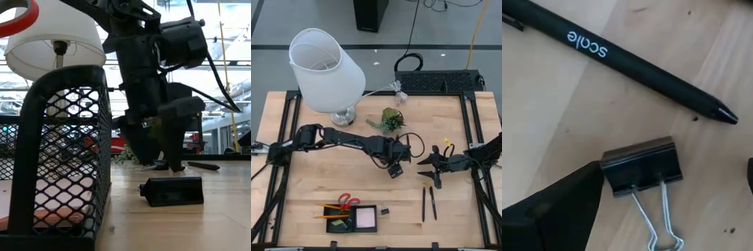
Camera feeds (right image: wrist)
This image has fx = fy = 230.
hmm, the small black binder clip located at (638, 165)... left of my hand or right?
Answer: left
